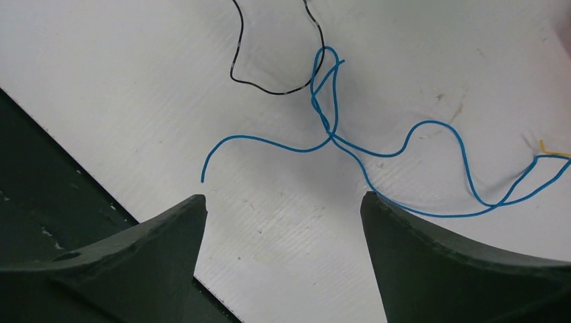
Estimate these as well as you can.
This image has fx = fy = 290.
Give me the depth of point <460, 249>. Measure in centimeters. 8 centimeters.
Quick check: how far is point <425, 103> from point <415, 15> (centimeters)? 6 centimeters.
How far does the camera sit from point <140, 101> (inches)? 9 inches.
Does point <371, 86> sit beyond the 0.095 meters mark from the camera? Yes.
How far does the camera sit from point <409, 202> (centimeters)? 21 centimeters.
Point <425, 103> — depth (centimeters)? 20 centimeters.
